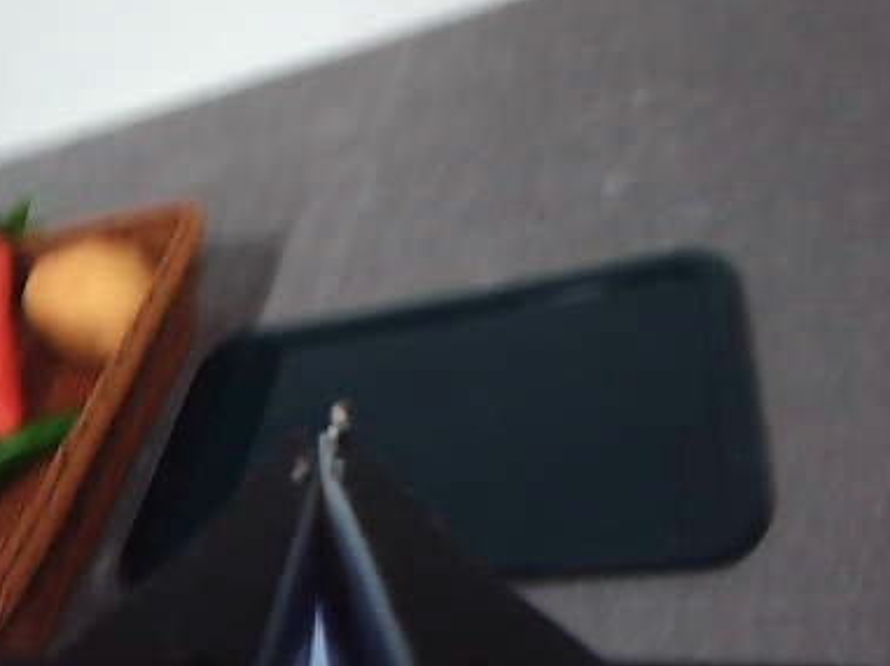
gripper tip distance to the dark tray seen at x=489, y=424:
32.7 centimeters
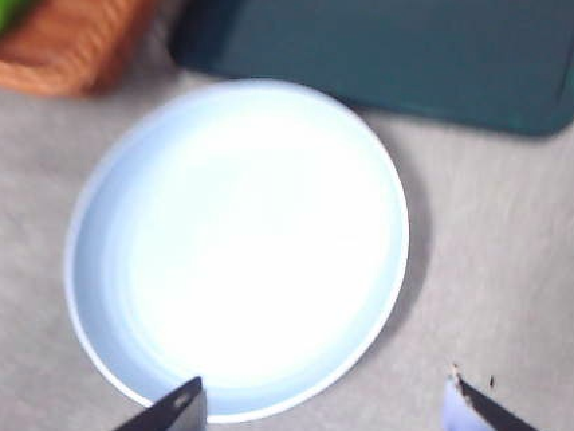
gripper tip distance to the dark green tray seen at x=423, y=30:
31.4 centimeters
